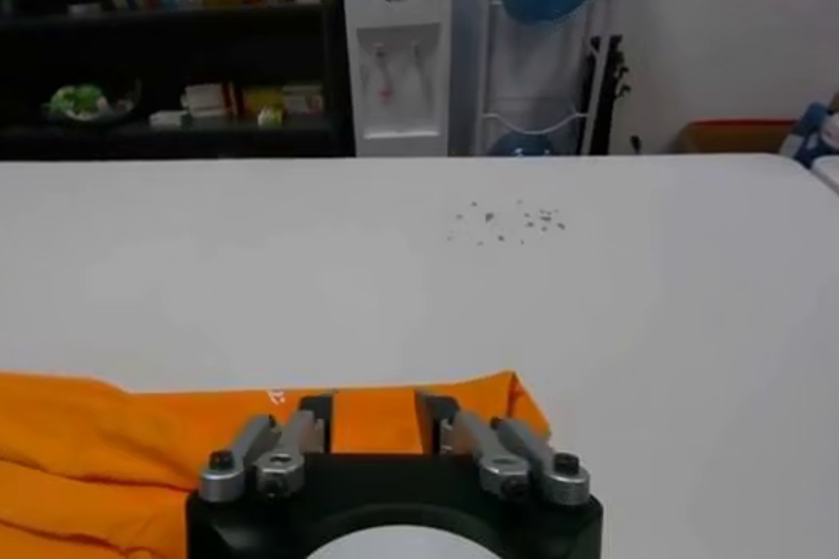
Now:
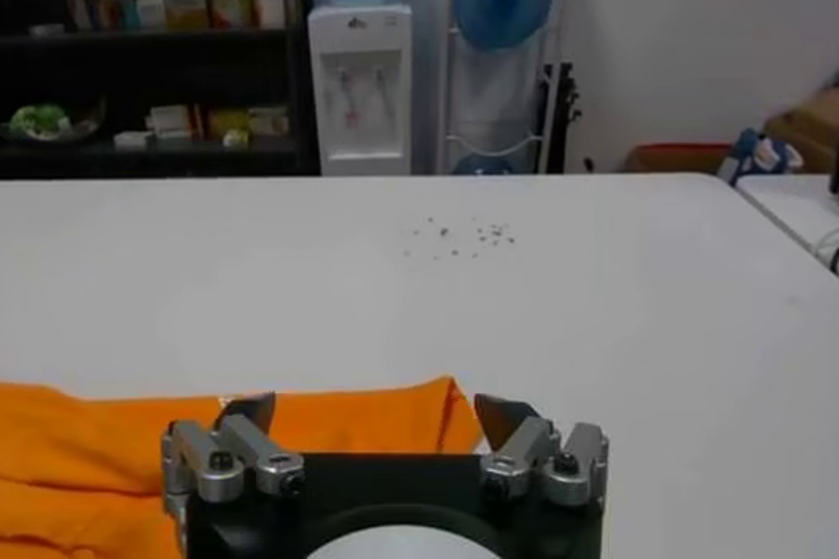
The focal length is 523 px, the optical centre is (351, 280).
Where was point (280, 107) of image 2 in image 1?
[315, 84]
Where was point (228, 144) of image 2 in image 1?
[262, 122]
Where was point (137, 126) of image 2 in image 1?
[173, 105]
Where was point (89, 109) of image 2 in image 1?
[126, 88]
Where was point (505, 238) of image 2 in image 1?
[555, 223]
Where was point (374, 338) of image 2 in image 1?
[417, 328]
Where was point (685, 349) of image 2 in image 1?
[755, 347]
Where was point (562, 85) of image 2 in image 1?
[610, 58]
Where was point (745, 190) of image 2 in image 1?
[823, 172]
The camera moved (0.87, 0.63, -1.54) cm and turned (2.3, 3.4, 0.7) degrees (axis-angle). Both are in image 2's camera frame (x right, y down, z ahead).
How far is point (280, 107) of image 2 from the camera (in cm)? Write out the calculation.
In image 1: (315, 84)
Lens distortion: small
Corrected for the turn = (315, 84) rotated by (-2.3, -3.4, -0.7) degrees = (282, 107)
Disparity in x = 282 − 280 = 2 px, too small to triangulate
Depth ≈ 189.2 cm
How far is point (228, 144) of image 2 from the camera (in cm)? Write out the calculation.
In image 1: (262, 122)
Lens distortion: small
Corrected for the turn = (262, 122) rotated by (-2.3, -3.4, -0.7) degrees = (229, 144)
Disparity in x = 229 − 228 = 1 px, too small to triangulate
Depth ≈ 181.3 cm
